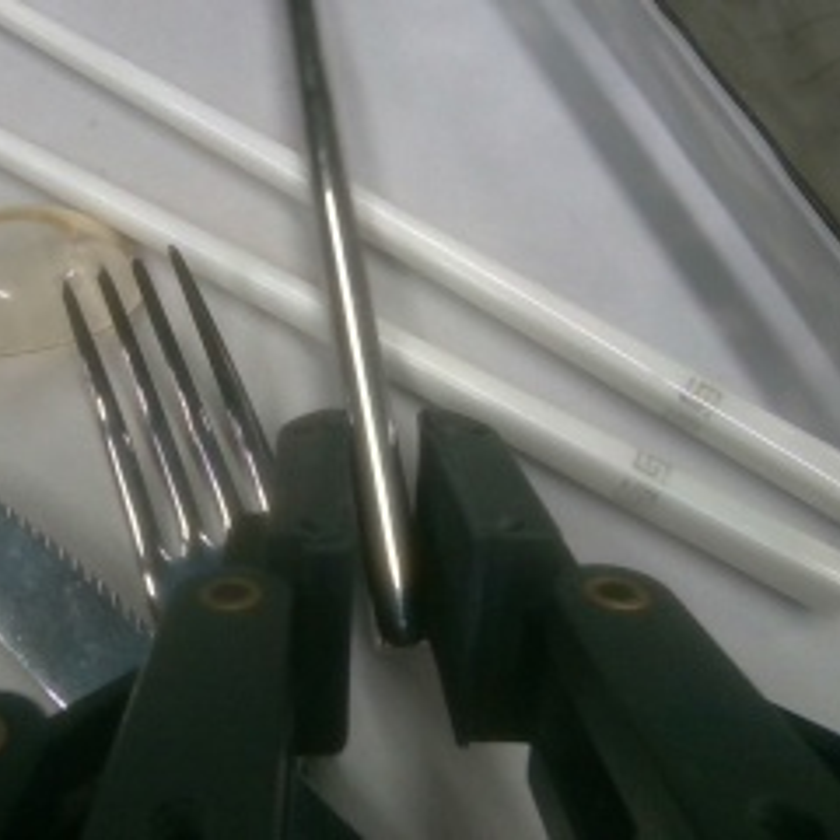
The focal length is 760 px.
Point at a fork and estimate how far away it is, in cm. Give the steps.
Position in the image: (176, 554)
Opposite edges: (105, 447), (249, 406)
Span in the image = sqrt((249 - 105)**2 + (447 - 406)**2) = 150 px
Real span ~ 2.3 cm
Depth = focal length * real span / span in the image = 760 * 2.3 / 150 = 11.7 cm
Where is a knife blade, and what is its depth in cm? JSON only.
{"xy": [61, 621], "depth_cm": 10.4}
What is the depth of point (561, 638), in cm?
6.5
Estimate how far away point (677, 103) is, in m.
0.131
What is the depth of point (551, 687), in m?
0.068
